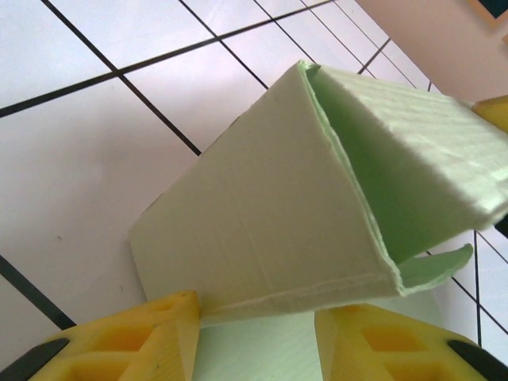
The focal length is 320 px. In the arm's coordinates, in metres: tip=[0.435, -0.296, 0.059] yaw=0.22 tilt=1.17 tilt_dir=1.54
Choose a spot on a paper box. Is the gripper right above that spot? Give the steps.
Paper box: pixel (348, 172)
Going straight down, the gripper lands at: (257, 306)
Gap right in the image ~ -0.014 m (as if seen from straight overhead; perspective puts the point's pixel right of the landing spot)
Gap up in the image ~ 0.008 m
Image right, in the arm's axes = (cos(yaw), sin(yaw)) = (cos(0.22), sin(0.22)) = (0.976, 0.218)
Image up, in the arm's axes = (-sin(yaw), cos(yaw)) = (-0.218, 0.976)
Move = gap right * image right + gap up * image up = -0.014 * (0.976, 0.218) + 0.008 * (-0.218, 0.976) = (-0.015, 0.005) m
New position = tip + move = (0.435, -0.296) + (-0.015, 0.005) = (0.420, -0.291) m
Distance to move = sqrt((-0.015)**2 + 0.005**2) = 0.016 m
Lined up (within 0.02 m)? 0.016 < 0.02, so yes
